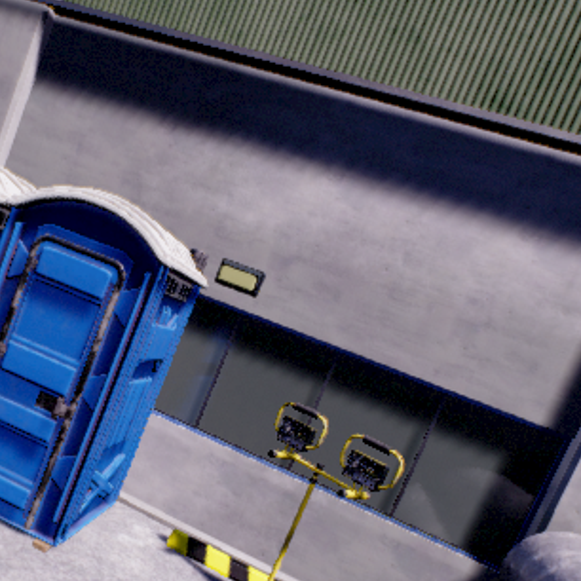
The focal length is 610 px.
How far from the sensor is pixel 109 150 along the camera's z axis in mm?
7257

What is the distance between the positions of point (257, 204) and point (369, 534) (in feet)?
12.3

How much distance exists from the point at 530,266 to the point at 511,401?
4.35 ft

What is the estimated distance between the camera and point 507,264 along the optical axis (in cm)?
663

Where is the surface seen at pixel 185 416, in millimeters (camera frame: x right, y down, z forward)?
(-1239, 1486, 6863)

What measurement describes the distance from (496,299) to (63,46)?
5.75m

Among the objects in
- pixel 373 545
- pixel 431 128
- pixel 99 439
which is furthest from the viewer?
pixel 431 128

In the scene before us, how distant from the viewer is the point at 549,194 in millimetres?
6689

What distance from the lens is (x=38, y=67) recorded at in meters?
7.50

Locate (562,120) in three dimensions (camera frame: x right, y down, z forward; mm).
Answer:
(2496, -1542, 6773)

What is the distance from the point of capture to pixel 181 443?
22.0ft

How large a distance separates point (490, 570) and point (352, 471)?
227 cm

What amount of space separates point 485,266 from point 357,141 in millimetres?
1837

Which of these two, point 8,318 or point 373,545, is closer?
point 8,318

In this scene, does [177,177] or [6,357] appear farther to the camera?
[177,177]

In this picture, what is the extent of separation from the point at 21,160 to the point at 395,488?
5.87 m

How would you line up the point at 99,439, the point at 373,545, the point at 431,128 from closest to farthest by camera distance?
the point at 99,439
the point at 373,545
the point at 431,128

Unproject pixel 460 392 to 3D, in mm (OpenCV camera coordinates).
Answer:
(1646, 1073, 6500)

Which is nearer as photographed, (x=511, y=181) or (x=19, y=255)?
(x=19, y=255)

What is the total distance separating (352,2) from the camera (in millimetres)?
7164

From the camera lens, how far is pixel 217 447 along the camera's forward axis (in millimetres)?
6653

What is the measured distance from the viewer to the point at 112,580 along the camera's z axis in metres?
4.65

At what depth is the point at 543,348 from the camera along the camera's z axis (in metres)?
6.49
